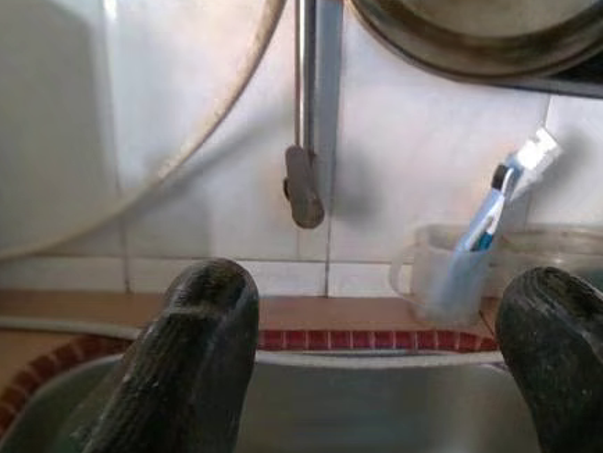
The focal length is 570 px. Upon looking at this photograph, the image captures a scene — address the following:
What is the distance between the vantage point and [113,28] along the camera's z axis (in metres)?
0.458

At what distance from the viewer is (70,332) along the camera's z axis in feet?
1.528

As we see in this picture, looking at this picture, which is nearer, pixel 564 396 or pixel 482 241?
pixel 564 396

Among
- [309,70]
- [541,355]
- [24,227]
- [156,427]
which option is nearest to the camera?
[156,427]

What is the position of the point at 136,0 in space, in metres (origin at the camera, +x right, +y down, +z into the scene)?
(-0.128, -0.176, 0.452)

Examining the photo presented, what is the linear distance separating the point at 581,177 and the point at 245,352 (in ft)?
1.656

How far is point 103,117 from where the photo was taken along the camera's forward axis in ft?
1.572

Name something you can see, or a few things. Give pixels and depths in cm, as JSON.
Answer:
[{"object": "faucet", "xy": [307, 128], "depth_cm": 45.9}, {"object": "cup", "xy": [449, 275], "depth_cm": 47.2}]

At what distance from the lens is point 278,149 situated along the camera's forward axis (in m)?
0.492

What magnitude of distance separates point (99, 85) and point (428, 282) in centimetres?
32.1

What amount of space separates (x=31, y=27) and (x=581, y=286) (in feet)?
1.566

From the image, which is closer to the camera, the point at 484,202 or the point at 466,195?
the point at 484,202

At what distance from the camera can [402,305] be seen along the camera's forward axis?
52.7 cm

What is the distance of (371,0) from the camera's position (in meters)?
0.423

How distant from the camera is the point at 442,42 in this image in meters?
0.415

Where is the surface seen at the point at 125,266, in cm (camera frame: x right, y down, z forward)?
(-16.2, 3.7, 52.6)

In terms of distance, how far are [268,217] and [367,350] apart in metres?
0.150

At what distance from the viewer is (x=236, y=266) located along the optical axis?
10.3cm
